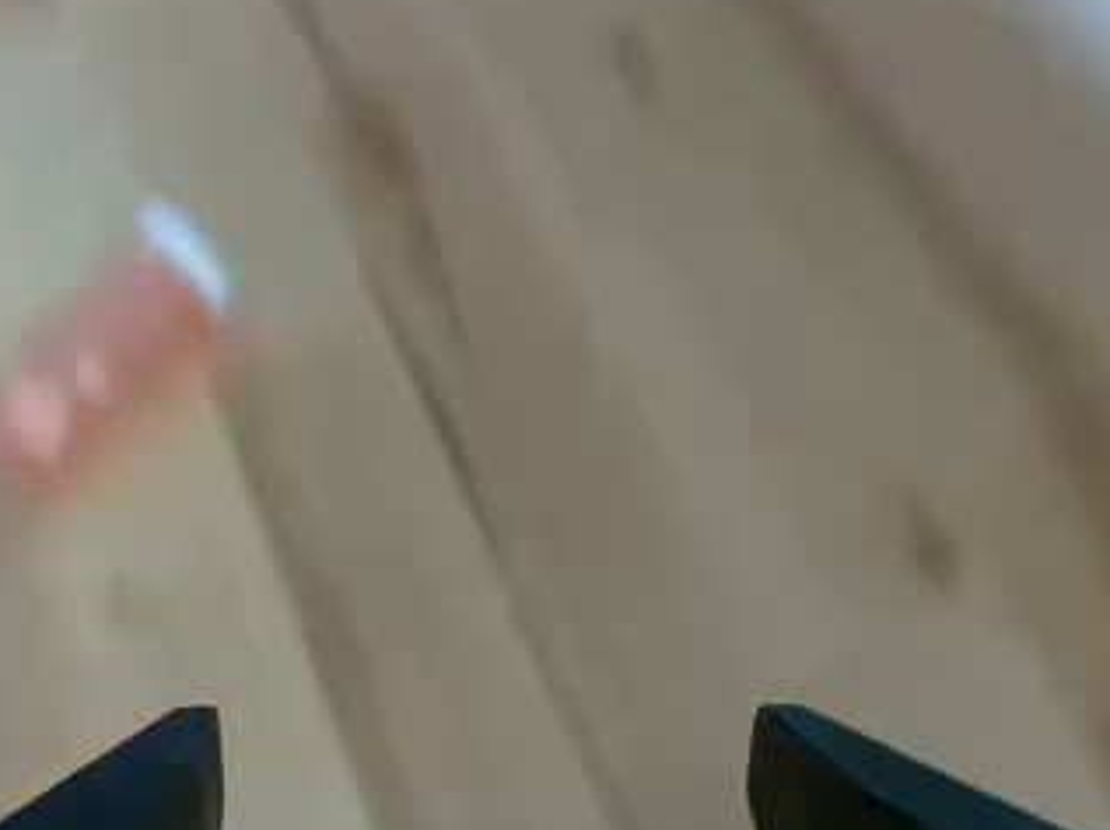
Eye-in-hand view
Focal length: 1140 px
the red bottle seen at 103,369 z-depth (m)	0.256
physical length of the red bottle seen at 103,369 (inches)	2.8
